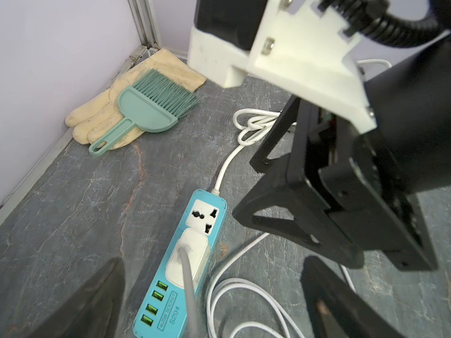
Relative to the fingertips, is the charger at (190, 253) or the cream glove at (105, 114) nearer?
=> the charger
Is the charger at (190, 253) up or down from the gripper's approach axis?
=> down
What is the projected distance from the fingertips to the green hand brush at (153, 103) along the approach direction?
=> approx. 31.9 centimetres
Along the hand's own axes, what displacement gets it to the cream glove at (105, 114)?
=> left by 18.5 centimetres, down by 3.7 centimetres, forward by 30.8 centimetres
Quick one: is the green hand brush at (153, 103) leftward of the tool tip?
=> yep
